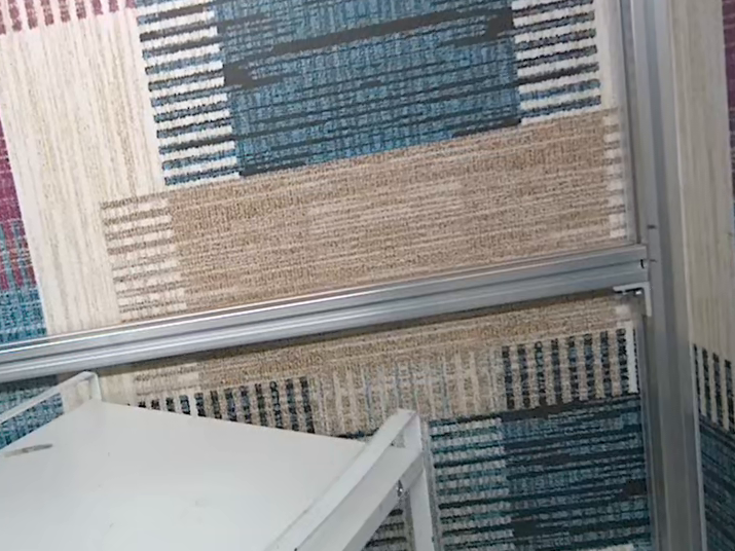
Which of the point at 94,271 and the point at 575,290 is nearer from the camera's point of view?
the point at 94,271

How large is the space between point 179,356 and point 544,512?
39.2cm

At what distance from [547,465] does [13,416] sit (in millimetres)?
536

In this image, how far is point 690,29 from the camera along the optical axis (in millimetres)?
626

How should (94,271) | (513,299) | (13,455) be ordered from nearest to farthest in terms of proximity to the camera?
(13,455)
(94,271)
(513,299)

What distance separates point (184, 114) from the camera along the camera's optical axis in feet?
2.013

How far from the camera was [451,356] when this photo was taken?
71.7 cm

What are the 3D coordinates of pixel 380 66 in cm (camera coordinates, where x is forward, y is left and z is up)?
(64.2, -0.5, 17.6)

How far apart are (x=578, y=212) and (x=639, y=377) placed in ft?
0.537

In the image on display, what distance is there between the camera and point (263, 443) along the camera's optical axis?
0.470 meters

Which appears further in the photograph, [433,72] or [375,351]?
[375,351]

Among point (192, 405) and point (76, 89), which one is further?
point (192, 405)

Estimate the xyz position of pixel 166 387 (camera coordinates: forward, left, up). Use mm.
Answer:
(671, 205, -104)

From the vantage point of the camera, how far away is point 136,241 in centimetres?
63.0

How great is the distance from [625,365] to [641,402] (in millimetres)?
38

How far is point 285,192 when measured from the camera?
64.9 centimetres

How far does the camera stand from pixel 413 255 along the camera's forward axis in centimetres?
68.7

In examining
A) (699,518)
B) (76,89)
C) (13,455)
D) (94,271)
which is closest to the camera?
(13,455)

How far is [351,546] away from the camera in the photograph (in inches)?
14.70

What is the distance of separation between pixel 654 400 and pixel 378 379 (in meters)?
0.245

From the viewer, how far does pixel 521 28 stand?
26.00 inches

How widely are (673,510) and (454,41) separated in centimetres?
45.8

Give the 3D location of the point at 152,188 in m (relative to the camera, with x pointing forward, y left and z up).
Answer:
(0.623, 0.204, 0.077)
